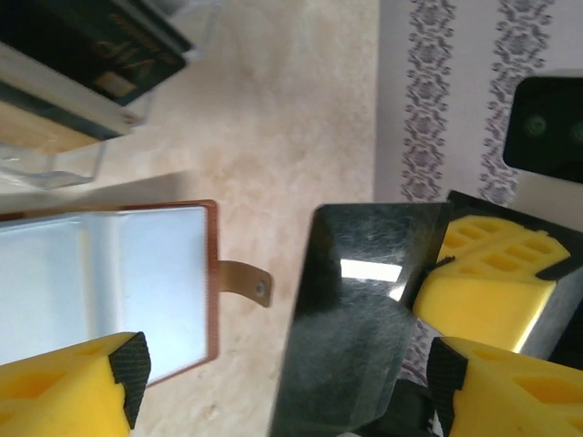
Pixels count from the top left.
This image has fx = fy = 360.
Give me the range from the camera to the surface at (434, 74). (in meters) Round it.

0.61 meters

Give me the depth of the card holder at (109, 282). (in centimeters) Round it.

17 centimeters

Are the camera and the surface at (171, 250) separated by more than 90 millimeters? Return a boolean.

True

